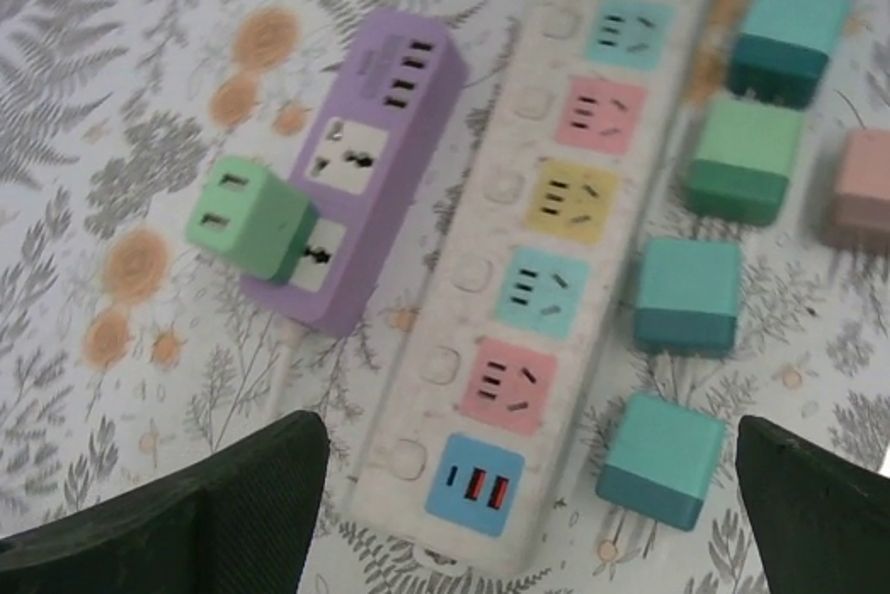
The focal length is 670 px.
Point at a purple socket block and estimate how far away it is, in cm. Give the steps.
Position in the image: (371, 215)
Edge pixels: (305, 143), (414, 193)
Size in the image = √((414 - 305)² + (193 - 143)²) = 120 px
True size ≈ 5.6 cm
Distance = focal length × true size / size in the image = 670 × 5.6 / 120 = 31.3 cm
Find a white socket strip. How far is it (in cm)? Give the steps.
Position in the image: (621, 0)
Edge pixels: (458, 207), (626, 261)
Size in the image = √((626 - 458)² + (261 - 207)²) = 176 px
True size ≈ 7.9 cm
Distance = focal length × true size / size in the image = 670 × 7.9 / 176 = 30.1 cm
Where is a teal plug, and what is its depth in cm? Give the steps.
Position in the image: (251, 218)
Edge pixels: (200, 193), (305, 245)
Size in the image = √((305 - 200)² + (245 - 193)²) = 117 px
True size ≈ 4.9 cm
Distance = focal length × true size / size in the image = 670 × 4.9 / 117 = 28.1 cm
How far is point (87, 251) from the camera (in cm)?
37.0
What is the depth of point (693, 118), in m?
0.32
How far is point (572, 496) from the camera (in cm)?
29.1
